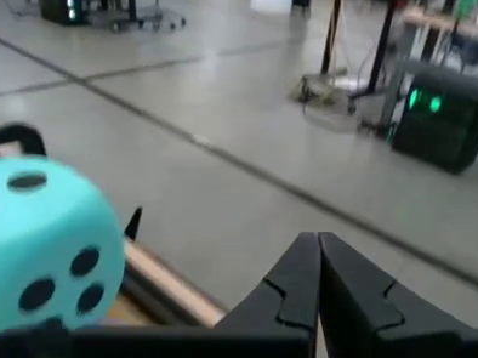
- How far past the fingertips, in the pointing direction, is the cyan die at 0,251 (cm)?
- Roughly 4.2 cm.
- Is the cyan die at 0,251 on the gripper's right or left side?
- I'd say left.
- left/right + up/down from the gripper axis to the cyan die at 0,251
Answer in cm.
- Move 12.5 cm to the left and 2.8 cm down.
